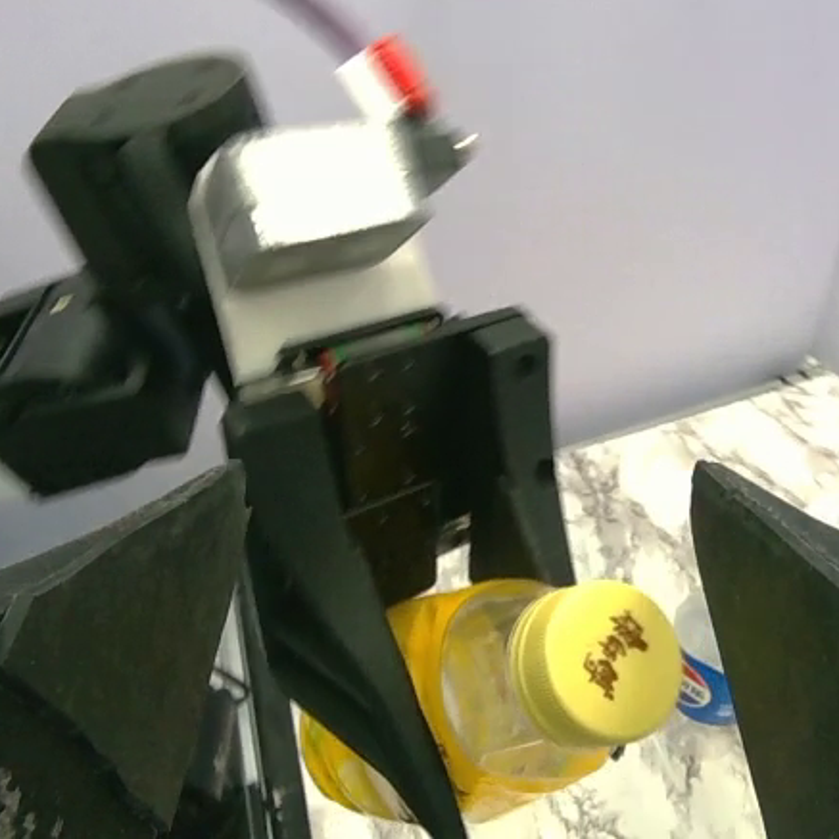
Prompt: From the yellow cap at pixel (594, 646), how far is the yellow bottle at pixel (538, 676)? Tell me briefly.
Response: About 0.5 inches, straight-line.

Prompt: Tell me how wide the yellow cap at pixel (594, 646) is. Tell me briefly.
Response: 1.2 inches or so.

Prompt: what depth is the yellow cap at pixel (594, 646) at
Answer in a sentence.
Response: It's roughly 5.4 inches from the lens.

